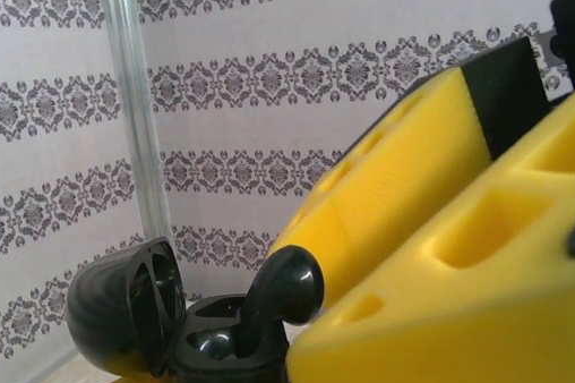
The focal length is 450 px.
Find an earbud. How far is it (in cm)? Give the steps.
Location: (288, 287)
Edges: (240, 315), (320, 270)
Size in pixels = √((320 - 240)² + (315 - 270)²) = 92 px
Actual size ≈ 1.7 cm
Depth = focal length · actual size / size in pixels = 450 · 1.7 / 92 = 8.3 cm
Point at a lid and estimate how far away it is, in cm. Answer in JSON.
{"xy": [126, 304], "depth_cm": 6.6}
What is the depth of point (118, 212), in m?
0.738
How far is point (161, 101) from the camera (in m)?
0.720
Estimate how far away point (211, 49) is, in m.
0.646
